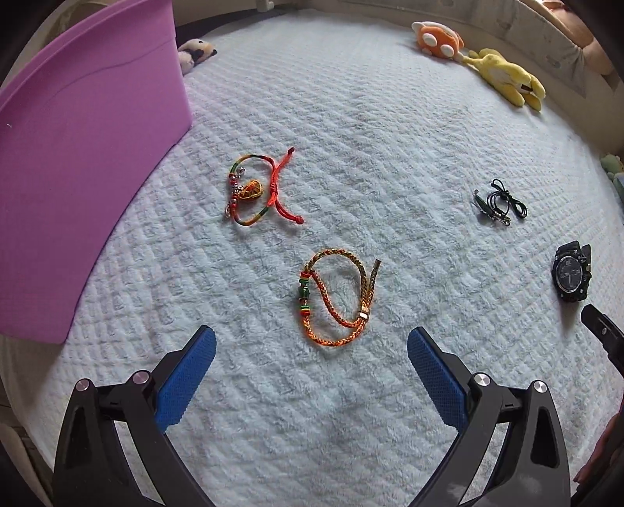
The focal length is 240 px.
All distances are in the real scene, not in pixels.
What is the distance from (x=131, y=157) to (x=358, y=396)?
0.268 metres

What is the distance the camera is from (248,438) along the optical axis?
114mm

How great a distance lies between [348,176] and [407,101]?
176 mm

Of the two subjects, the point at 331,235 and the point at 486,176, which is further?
the point at 486,176

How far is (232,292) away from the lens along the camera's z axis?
0.499ft

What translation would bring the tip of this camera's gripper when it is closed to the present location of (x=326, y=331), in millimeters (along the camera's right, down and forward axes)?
(9, 8, 10)

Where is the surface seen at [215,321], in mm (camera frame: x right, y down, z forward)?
(-63, 39, 144)

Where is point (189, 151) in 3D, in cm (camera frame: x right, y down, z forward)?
(-12.9, -11.5, 20.9)

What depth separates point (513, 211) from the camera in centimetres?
18.3

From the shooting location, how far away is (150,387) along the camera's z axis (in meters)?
0.061

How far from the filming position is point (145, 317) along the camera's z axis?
14.4 centimetres

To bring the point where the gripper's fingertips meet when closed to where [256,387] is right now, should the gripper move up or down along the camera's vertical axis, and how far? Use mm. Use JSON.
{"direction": "down", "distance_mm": 42}

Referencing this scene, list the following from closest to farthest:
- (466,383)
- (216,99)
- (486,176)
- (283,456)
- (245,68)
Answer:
(466,383) → (283,456) → (486,176) → (216,99) → (245,68)

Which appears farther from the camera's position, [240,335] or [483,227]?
[483,227]

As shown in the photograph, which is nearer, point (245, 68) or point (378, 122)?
point (378, 122)

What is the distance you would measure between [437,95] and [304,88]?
204 millimetres

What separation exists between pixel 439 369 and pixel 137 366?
188 mm

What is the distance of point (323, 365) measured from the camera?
133 mm

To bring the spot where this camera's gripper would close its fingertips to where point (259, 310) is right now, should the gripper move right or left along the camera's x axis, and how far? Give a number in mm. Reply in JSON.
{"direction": "left", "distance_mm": 33}

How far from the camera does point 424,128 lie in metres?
0.220

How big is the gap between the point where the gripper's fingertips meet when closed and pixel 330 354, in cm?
2.5

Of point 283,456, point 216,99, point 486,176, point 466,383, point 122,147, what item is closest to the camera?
point 466,383

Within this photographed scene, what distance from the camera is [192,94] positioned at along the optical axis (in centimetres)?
26.1

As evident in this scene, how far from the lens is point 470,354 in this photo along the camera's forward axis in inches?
5.24

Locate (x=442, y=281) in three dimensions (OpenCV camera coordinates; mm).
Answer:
(94, 14, 153)

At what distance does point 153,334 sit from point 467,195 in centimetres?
28.8

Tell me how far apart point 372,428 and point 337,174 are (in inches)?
7.44
